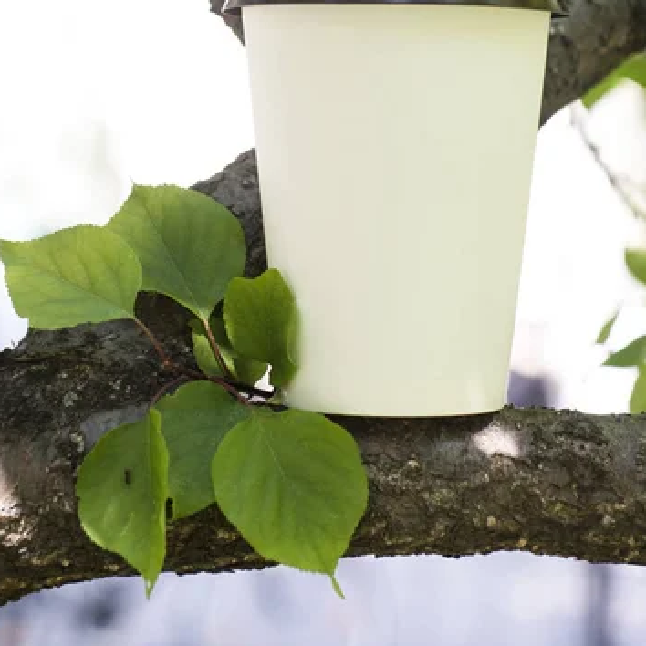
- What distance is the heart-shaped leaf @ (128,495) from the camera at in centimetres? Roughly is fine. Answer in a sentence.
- The camera is separated from the heart-shaped leaf @ (128,495) by 45 cm.
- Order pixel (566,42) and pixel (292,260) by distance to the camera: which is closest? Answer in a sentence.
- Of the two, pixel (566,42) and pixel (292,260), the one nearest the camera is pixel (292,260).
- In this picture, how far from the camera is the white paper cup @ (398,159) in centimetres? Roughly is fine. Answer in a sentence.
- Relative to the camera, the white paper cup @ (398,159) sits at a depth of 47 cm.
